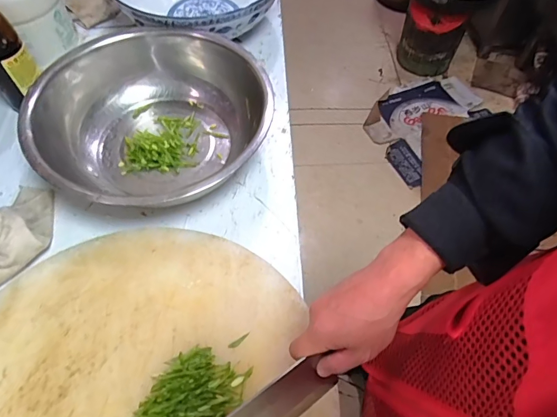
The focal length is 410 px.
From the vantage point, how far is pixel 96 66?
2.362 ft

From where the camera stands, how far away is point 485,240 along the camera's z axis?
0.363m

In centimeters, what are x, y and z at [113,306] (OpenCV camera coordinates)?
(-20.7, 12.4, 53.6)

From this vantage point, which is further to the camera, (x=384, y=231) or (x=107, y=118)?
(x=384, y=231)

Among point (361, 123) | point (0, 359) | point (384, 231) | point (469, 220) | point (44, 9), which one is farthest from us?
point (361, 123)

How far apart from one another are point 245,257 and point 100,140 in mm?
363

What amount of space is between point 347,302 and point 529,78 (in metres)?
2.336

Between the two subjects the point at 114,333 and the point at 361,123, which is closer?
the point at 114,333

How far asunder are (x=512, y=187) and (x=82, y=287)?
51.5 centimetres

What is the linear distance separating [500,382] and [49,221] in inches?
25.06

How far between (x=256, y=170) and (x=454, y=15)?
160.8 cm

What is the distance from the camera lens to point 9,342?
1.701 feet

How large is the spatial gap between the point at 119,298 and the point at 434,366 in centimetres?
38.6

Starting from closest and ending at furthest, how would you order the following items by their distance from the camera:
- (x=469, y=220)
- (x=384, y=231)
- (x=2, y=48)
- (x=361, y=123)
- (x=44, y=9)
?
1. (x=469, y=220)
2. (x=2, y=48)
3. (x=44, y=9)
4. (x=384, y=231)
5. (x=361, y=123)

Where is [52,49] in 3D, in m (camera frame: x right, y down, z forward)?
(-0.429, -0.304, 0.805)

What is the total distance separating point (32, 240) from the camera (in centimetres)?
59.0

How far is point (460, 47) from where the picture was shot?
85.01 inches

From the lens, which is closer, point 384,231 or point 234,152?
point 234,152

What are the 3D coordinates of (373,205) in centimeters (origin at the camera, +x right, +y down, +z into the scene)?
(39.9, -1.1, 169.5)

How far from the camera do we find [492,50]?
224.3cm

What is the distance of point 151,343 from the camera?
511 mm

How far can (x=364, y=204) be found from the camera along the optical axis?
1699mm

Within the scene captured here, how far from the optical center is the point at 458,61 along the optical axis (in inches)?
87.55
